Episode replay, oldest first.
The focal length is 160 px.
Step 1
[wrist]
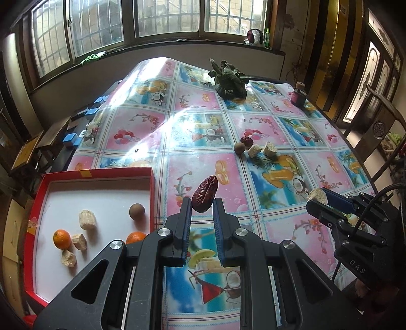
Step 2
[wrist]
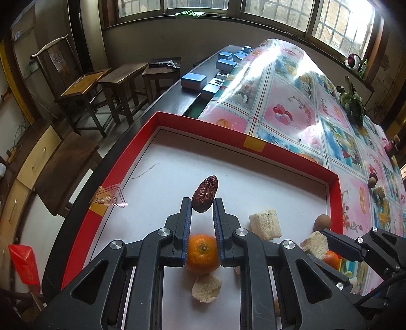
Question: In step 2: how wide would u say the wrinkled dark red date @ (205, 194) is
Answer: 0.6 inches

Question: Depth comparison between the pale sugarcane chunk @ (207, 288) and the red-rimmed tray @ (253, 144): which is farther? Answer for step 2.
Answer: The red-rimmed tray

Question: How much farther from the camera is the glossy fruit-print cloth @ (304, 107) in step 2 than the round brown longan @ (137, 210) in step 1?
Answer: 2.4 inches

